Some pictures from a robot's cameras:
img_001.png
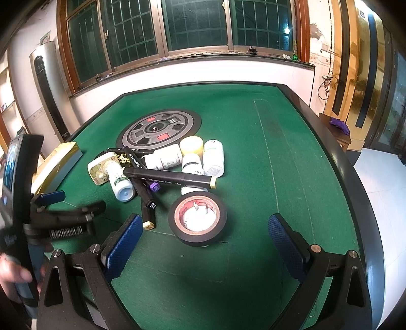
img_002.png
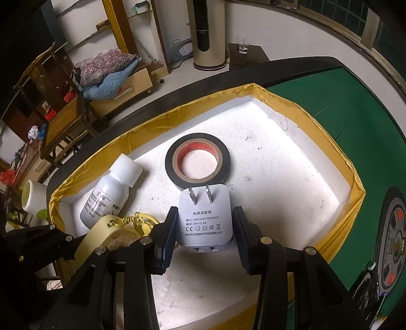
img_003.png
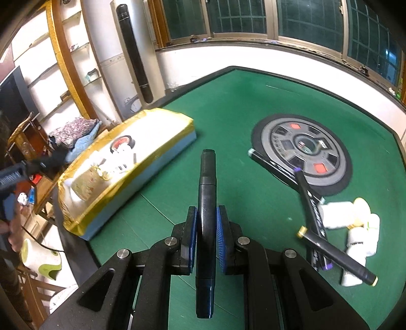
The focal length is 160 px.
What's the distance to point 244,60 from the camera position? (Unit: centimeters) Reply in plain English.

It's roughly 108.8 centimeters from the lens.

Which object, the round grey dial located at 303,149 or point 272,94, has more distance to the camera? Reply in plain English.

That's point 272,94.

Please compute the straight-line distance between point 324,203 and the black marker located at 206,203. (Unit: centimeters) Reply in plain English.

Straight line: 19.3 centimeters.

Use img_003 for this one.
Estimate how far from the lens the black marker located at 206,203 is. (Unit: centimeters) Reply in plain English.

11.6 centimeters, roughly.

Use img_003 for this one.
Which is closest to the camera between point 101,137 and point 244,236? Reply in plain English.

Point 244,236 sits closer.

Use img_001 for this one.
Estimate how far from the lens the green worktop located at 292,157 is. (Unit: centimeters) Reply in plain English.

About 25.3 centimeters from the camera.

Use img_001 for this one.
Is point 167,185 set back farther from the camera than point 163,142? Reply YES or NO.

NO

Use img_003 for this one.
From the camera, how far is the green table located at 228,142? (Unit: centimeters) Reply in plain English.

It's 28.8 centimeters away.

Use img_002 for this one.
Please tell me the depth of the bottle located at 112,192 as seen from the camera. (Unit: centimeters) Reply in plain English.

12.2 centimeters.

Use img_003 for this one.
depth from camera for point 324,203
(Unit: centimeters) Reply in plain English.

Somewhere near 18.2 centimeters.

